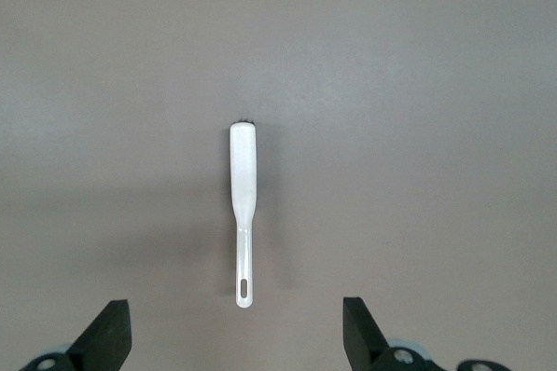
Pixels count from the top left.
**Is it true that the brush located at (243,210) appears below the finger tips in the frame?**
no

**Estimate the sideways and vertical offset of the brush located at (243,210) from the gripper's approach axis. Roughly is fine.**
left 1 centimeter and down 4 centimeters

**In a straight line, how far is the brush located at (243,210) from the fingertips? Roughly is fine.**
around 39 centimeters

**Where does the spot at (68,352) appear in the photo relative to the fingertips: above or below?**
below

